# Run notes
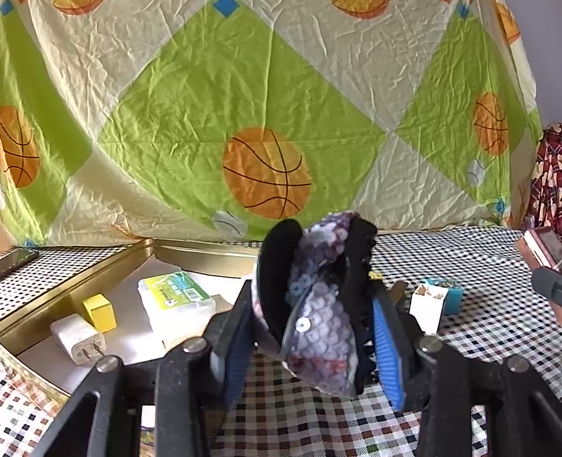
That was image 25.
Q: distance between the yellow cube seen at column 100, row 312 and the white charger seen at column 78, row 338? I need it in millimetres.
46

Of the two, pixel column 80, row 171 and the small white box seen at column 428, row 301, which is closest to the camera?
small white box seen at column 428, row 301

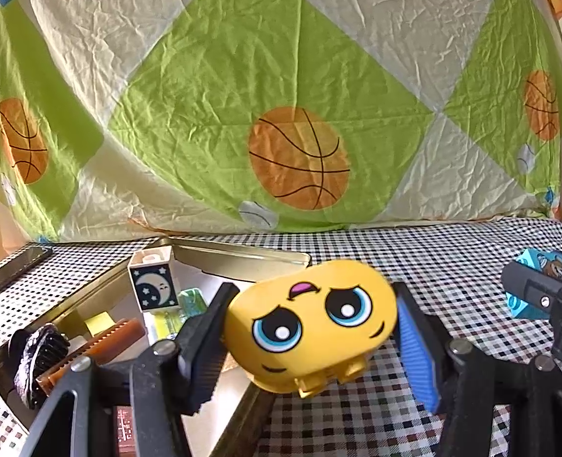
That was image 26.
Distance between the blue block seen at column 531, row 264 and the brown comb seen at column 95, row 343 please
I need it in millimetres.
293

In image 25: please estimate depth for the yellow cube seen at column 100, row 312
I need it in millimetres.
244

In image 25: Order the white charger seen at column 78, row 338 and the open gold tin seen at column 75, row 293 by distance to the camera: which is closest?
white charger

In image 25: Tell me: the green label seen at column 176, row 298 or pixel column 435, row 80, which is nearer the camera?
green label seen at column 176, row 298

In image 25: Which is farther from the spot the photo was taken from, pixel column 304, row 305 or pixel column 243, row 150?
pixel column 243, row 150

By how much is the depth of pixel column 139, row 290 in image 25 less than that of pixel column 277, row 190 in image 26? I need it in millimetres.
201

